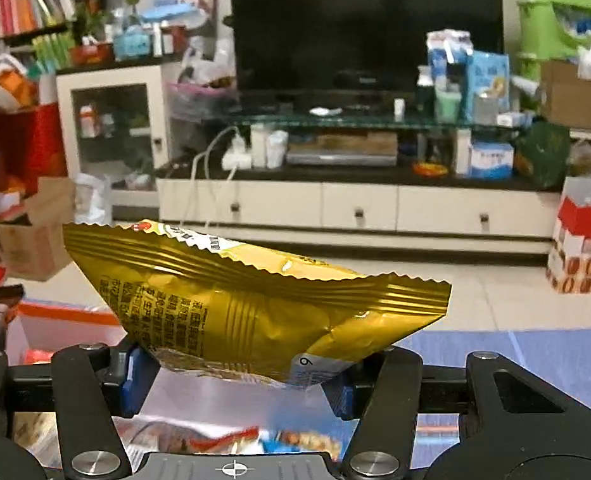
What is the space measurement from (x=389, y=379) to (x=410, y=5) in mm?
1698

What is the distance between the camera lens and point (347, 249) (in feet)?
5.294

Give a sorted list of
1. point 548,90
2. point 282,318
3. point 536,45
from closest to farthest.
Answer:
point 282,318, point 548,90, point 536,45

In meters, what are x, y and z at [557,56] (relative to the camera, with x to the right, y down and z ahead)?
(0.999, -0.661, 1.479)

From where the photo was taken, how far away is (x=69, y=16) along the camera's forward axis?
5.644ft

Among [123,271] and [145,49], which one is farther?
[145,49]

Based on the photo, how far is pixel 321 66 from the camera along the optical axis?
166.2 cm

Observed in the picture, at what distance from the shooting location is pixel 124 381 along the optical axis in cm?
9.5

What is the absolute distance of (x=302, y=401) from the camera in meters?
0.334

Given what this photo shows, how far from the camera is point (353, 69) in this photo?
1.641 metres

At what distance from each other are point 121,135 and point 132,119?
91mm

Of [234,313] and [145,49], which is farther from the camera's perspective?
[145,49]

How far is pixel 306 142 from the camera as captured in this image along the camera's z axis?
158.1 cm

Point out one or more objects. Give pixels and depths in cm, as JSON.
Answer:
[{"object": "gold snack bag", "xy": [244, 306], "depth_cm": 9.6}]

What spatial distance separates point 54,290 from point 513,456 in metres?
1.560

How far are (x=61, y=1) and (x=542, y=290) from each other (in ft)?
7.220

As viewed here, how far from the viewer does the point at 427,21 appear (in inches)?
59.52

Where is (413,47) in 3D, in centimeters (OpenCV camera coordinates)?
(43.5, -67.6, 156.1)
